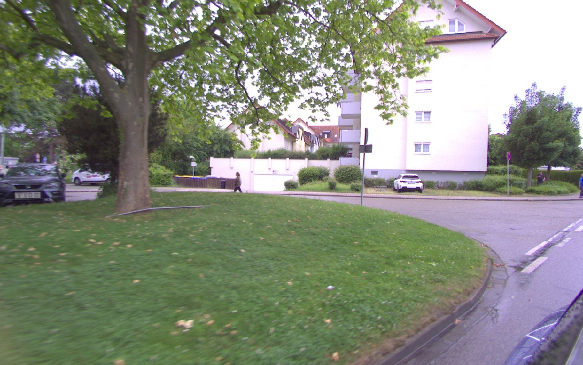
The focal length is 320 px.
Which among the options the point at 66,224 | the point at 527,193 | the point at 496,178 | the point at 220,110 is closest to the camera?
the point at 66,224

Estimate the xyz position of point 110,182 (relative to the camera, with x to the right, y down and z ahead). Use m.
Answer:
(-15.78, -0.01, 27.13)

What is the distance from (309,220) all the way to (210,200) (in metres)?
3.58

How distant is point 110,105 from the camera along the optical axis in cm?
649

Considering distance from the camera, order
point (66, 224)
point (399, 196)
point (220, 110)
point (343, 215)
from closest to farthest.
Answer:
point (66, 224) → point (343, 215) → point (220, 110) → point (399, 196)

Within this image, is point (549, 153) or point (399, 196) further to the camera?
point (549, 153)

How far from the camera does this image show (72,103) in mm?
11374

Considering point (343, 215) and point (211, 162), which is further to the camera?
point (211, 162)

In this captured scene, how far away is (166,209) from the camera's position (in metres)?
7.78

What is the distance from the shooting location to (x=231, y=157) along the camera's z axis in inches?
1555

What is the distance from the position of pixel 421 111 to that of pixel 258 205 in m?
26.0

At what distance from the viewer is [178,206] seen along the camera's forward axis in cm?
762

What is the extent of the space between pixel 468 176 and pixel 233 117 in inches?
956

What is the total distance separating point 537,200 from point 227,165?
30698 millimetres

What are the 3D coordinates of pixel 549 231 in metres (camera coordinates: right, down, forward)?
(7.06, 1.28, 8.94)

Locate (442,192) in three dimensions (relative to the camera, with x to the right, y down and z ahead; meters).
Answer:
(11.18, 0.74, 23.88)

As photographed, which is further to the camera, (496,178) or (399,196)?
(496,178)

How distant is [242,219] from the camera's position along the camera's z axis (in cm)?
638

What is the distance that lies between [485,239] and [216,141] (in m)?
43.3

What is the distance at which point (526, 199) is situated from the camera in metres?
20.7

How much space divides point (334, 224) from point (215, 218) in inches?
97.5

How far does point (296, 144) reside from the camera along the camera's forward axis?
6101 centimetres

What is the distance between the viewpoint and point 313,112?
1067cm
